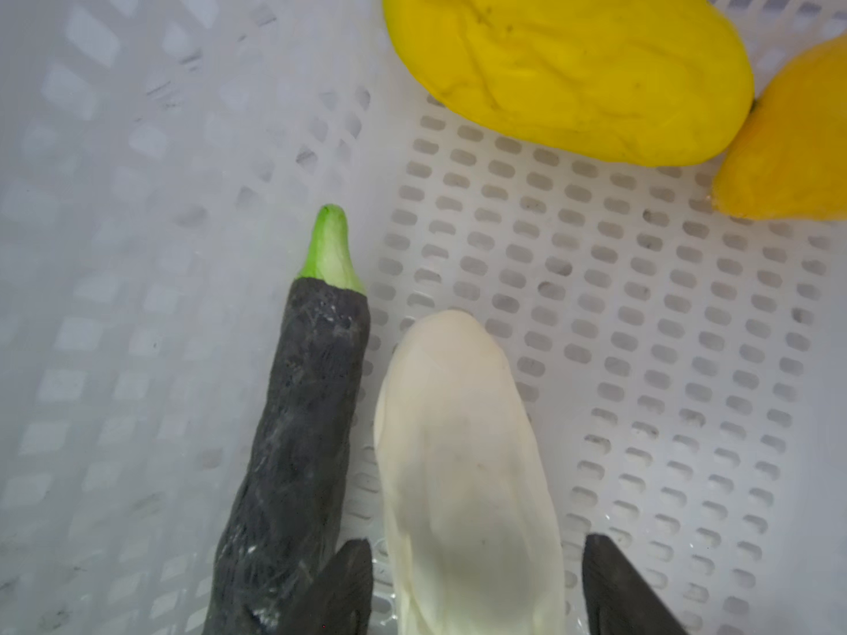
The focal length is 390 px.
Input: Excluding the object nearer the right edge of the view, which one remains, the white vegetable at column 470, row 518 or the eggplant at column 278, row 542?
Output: The eggplant.
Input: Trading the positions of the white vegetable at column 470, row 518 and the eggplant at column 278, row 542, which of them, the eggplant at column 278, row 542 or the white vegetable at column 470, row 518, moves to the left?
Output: The white vegetable.
